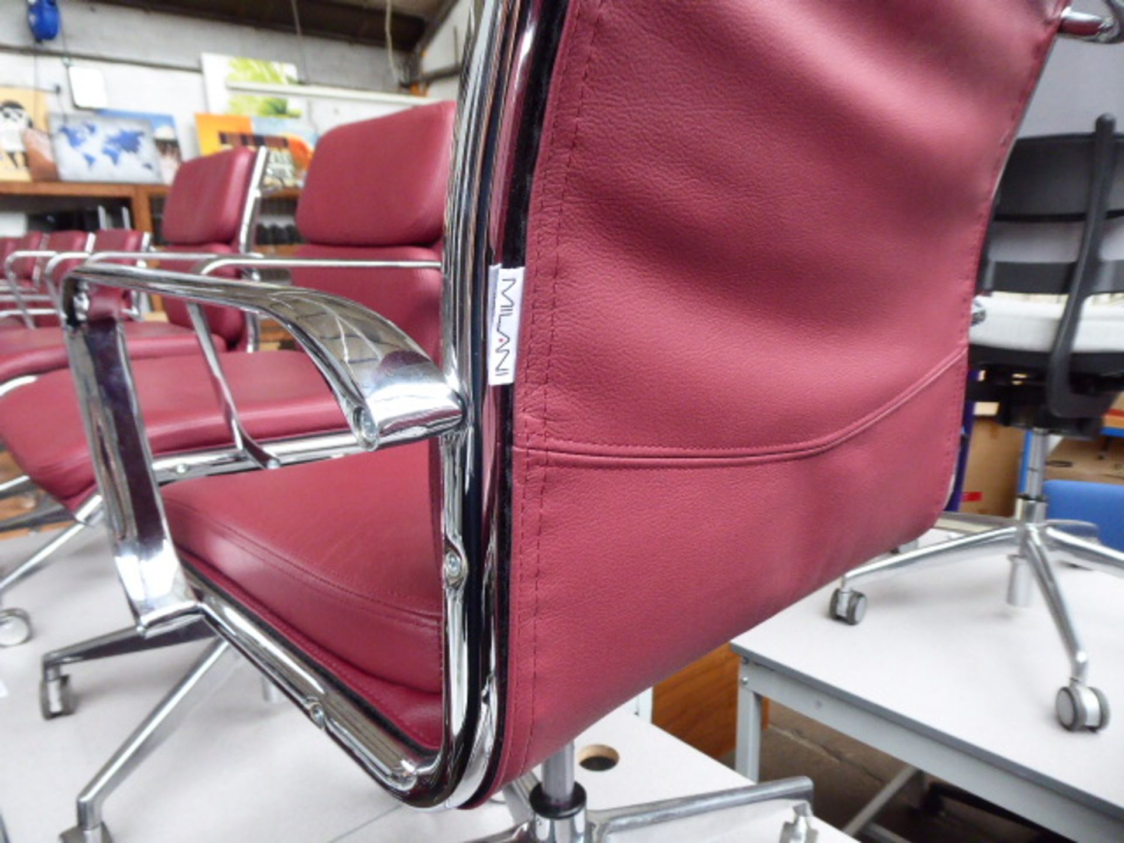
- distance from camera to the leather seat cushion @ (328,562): 862 mm
